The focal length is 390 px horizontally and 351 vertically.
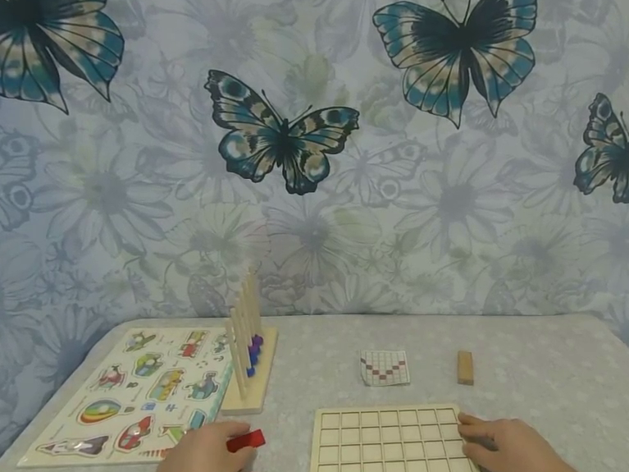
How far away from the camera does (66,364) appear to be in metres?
0.74

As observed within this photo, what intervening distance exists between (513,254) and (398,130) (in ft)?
1.14

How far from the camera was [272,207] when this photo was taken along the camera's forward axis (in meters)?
0.73

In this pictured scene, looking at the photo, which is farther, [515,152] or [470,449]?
[515,152]

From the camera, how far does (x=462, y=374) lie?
63.2 cm

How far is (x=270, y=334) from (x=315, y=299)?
0.12 m

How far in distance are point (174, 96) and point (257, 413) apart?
540 millimetres

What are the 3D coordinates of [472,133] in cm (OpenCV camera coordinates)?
(25.9, -19.0, 62.4)

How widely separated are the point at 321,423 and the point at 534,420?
0.32 metres

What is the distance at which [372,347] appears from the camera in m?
0.71

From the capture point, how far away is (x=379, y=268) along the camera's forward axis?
0.75 m

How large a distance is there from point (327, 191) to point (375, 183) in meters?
0.09

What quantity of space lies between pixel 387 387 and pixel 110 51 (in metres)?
0.70

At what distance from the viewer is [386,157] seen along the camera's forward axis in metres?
0.65

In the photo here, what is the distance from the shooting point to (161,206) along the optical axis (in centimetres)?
72.3

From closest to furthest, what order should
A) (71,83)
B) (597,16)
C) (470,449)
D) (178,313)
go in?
(470,449)
(597,16)
(71,83)
(178,313)

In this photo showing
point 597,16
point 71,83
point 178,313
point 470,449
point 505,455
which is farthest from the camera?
point 178,313

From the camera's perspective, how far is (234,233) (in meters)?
0.76

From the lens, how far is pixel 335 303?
0.81 meters

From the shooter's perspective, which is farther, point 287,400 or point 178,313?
point 178,313

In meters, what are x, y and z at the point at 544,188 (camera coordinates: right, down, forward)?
(0.404, -0.096, 0.645)

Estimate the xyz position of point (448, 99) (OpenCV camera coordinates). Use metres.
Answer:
(0.209, -0.238, 0.602)

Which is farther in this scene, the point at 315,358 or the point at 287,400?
the point at 315,358
